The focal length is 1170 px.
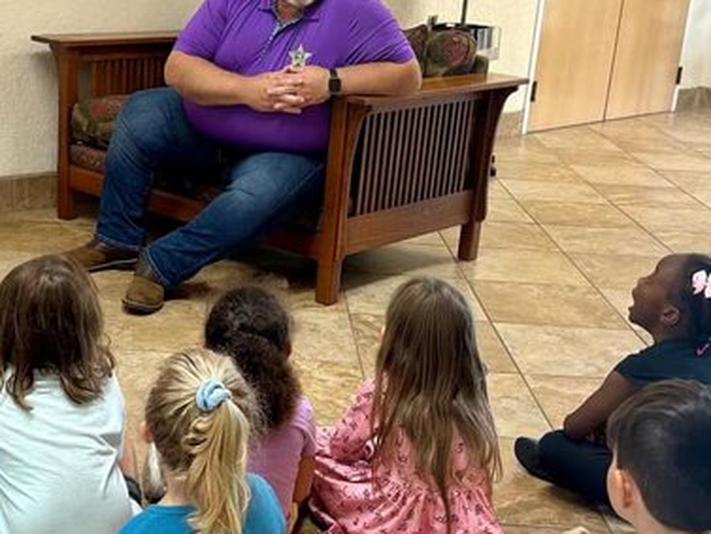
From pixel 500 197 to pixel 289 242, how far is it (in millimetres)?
1975

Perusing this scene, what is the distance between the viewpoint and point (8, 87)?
4.34m

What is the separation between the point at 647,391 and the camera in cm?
147

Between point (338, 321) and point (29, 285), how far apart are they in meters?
1.77

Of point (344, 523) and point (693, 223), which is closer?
point (344, 523)

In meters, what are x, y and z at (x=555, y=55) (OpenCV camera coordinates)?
(1.22, -1.29, 7.41)

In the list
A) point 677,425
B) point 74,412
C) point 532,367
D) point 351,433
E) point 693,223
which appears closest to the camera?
point 677,425

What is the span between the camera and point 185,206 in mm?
3835

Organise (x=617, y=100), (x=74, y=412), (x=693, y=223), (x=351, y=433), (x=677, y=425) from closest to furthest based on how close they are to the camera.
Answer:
(x=677, y=425) → (x=74, y=412) → (x=351, y=433) → (x=693, y=223) → (x=617, y=100)

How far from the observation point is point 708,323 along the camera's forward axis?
2368 millimetres

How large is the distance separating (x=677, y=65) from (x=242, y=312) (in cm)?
719

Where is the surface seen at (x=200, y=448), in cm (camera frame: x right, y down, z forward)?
(-20, 23, 149)

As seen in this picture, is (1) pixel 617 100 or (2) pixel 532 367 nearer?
(2) pixel 532 367

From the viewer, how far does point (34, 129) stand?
4.47 meters

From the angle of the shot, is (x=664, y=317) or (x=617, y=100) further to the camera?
(x=617, y=100)

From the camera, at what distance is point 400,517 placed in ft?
7.24

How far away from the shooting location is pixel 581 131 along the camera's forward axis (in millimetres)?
7606

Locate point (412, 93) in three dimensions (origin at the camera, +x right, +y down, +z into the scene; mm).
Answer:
(173, -543, 3735)

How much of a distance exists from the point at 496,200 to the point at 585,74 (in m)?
2.59

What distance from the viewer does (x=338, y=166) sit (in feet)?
11.8

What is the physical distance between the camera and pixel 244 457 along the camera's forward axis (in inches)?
59.5

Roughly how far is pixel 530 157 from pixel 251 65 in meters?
3.15

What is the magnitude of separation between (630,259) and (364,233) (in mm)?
1282
